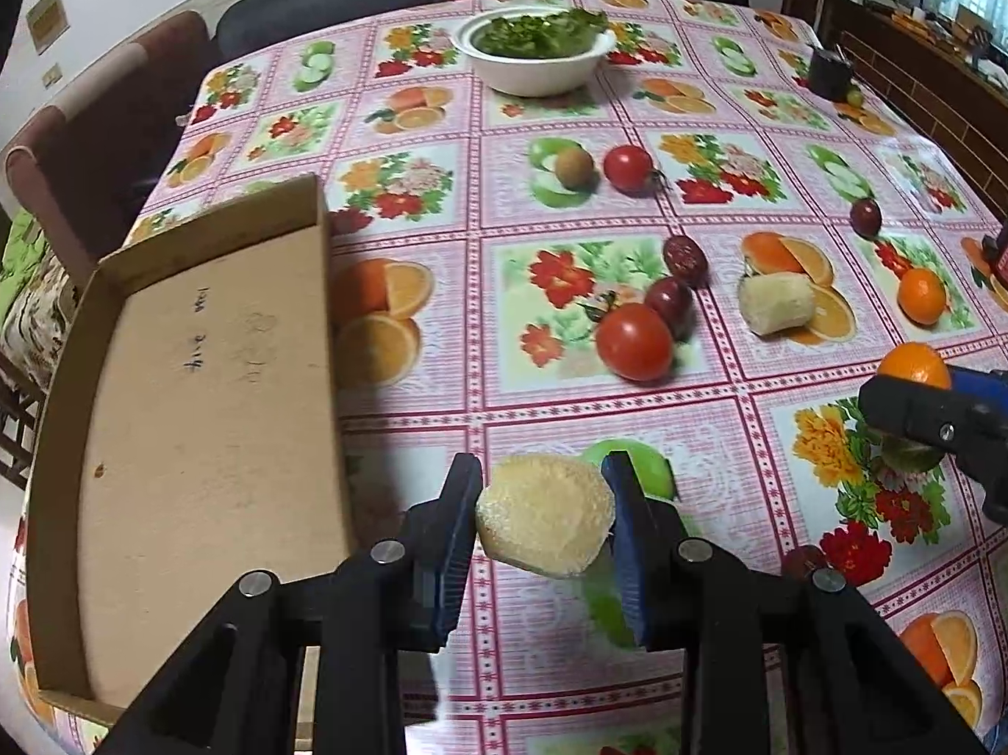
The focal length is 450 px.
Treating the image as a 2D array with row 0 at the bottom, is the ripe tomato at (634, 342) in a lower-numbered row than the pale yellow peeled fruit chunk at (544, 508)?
no

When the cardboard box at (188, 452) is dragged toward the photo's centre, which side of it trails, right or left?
left

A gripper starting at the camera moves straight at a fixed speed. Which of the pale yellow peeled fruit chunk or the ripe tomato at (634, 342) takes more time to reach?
the ripe tomato

